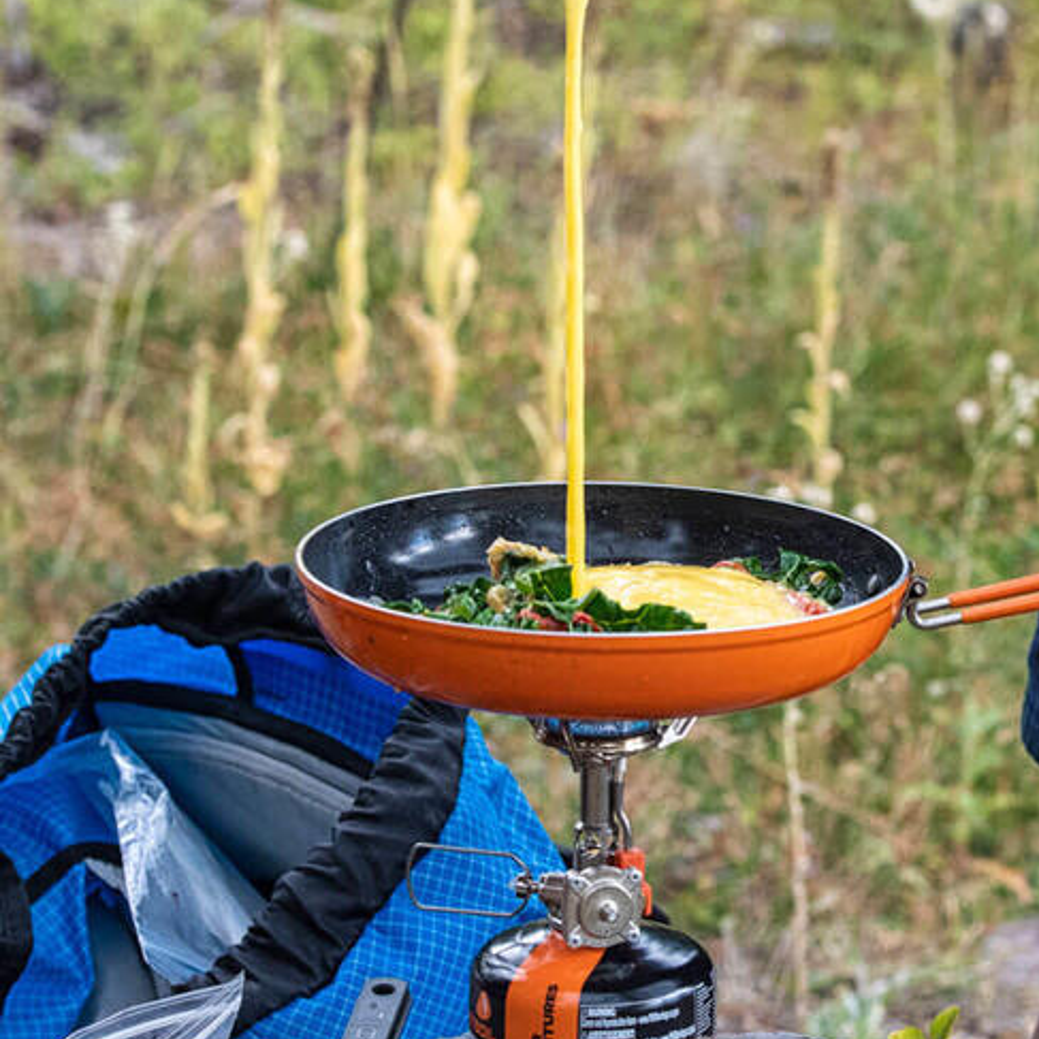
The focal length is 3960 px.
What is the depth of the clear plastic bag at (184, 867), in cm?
178.9
